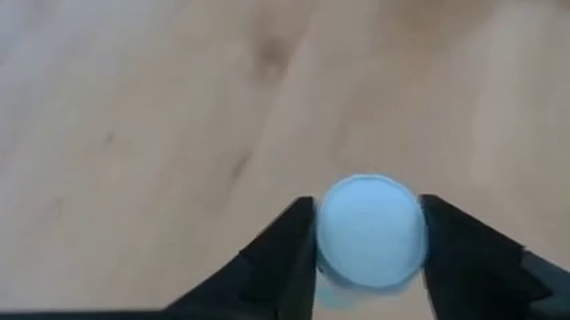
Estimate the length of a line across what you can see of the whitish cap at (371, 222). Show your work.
Physical size ≈ 2.7 cm
Endpoints: (371, 175), (371, 290)
Size in the image = 290 − 175 = 115 px
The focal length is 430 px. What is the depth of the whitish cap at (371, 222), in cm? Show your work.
Distance from the camera = focal length × physical size / size in the image = 430 × 2.7 / 115 = 10.1 cm
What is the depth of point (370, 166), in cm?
29.4
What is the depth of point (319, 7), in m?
0.35
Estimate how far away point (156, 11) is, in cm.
34.0
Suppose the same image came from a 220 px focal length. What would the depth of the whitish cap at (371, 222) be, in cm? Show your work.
Distance from the camera = focal length × physical size / size in the image = 220 × 2.7 / 115 = 5.2 cm
